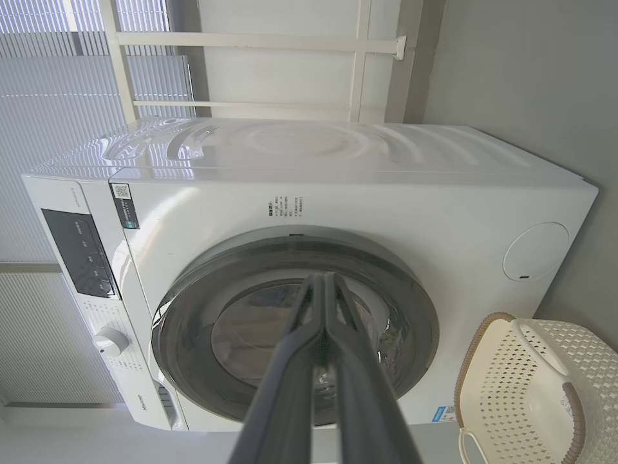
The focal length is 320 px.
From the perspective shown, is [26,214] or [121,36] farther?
[26,214]

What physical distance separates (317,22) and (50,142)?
0.961 m

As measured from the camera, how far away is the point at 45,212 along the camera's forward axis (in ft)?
1.345

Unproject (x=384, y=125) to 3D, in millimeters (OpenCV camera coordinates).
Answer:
(155, -216, 634)

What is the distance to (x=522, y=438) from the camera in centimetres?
51.8

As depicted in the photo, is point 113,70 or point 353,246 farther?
point 113,70

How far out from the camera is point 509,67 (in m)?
0.626

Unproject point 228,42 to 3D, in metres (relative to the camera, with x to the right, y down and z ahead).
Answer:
(-0.231, -0.541, 0.883)

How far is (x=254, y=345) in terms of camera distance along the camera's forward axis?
56.9 cm

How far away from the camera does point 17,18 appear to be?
2.811 ft

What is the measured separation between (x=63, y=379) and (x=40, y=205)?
4.966 feet

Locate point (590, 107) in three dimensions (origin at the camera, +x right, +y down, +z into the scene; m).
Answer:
(0.421, -0.185, 0.441)

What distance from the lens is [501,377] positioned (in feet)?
1.829

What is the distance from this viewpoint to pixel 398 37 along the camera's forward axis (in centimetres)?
93.8

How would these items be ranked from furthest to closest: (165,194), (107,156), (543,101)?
1. (543,101)
2. (107,156)
3. (165,194)

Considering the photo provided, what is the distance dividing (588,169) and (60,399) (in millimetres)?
2186

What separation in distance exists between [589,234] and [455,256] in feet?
0.677

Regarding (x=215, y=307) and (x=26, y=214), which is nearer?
(x=215, y=307)

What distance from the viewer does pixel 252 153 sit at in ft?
1.552

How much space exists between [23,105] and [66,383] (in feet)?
4.136

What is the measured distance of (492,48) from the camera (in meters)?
0.682

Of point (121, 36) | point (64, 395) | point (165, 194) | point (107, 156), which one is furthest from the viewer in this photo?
point (64, 395)

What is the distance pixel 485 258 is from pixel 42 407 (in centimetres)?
206.7
